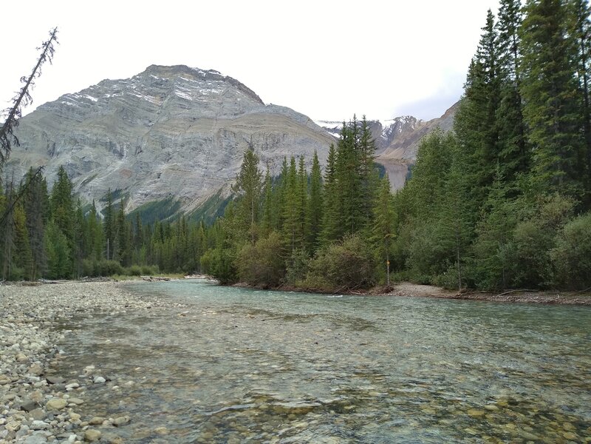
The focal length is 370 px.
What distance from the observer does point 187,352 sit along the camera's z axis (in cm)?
1141

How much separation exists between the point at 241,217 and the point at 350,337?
56.4 m

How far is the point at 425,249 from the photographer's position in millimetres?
42062

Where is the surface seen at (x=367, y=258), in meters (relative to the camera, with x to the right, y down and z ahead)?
(8.53, 4.33, 44.00)

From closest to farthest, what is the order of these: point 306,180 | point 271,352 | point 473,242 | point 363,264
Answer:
point 271,352 < point 473,242 < point 363,264 < point 306,180

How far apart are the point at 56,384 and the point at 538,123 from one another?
39.0m

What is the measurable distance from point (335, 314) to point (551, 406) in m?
15.2

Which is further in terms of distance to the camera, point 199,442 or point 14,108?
point 14,108

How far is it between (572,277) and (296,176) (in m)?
46.0

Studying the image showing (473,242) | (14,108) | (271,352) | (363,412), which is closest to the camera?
(363,412)

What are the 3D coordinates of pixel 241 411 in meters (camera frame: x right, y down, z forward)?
(-1.00, 3.49, 6.84)

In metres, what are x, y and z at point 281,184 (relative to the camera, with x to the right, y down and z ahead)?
(-2.93, -7.58, 75.56)

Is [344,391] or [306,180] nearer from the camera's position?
[344,391]

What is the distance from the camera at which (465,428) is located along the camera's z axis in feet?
19.8

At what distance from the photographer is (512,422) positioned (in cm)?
625

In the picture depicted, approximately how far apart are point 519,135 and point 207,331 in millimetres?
36277

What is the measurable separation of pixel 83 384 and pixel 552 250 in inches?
1174

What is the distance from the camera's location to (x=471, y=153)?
4306 cm

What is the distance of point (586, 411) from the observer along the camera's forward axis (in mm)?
6684

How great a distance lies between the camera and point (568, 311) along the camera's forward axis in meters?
21.2

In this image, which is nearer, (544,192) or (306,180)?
(544,192)

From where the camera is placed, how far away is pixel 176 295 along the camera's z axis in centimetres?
3822

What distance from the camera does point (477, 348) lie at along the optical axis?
1180cm
